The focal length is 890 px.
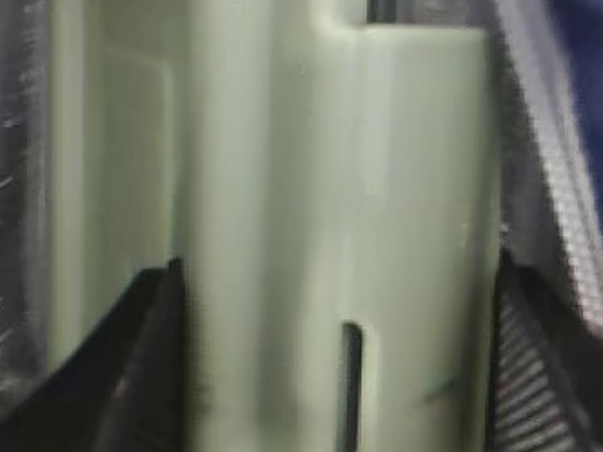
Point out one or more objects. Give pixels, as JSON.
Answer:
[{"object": "lunch box", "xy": [275, 276]}]

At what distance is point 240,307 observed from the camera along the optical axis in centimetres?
9.8

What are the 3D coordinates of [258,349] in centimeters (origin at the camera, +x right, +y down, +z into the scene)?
(-0.5, 1.3, 9.8)

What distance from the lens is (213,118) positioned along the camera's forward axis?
94 millimetres

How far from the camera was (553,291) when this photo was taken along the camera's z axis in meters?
0.11

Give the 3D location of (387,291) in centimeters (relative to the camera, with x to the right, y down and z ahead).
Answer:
(0.9, 0.6, 8.9)

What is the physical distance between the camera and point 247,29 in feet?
0.30

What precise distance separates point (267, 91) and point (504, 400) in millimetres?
44

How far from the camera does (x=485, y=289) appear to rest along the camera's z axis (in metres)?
0.11

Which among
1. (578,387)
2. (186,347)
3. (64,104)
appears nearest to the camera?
(578,387)

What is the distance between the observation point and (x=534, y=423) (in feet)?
0.30

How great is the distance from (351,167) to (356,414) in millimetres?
25

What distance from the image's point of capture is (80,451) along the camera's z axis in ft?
0.26

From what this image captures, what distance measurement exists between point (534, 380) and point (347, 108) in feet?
0.11

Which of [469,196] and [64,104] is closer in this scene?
[469,196]

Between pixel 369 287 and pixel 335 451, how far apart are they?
17mm

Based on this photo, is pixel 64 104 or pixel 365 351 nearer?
pixel 365 351

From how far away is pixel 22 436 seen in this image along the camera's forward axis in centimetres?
8.1
